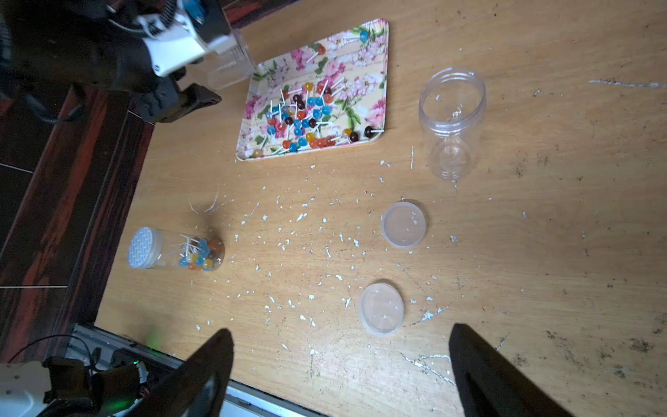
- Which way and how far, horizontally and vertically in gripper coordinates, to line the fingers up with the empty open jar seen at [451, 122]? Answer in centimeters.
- Right 9.3 centimeters, then up 5.9 centimeters.
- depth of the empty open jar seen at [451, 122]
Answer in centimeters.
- 19.4 centimeters.
